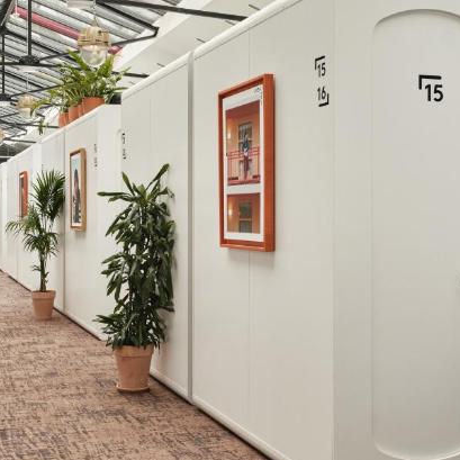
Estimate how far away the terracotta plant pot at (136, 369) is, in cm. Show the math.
Opposite edges: (132, 346), (132, 393)
True span ~ 30.8 cm
Span in the image = 393 - 346 = 47 px
Focal length ~ 760 px
Distance = focal length * true span / span in the image = 760 * 30.8 / 47 = 498.0 cm
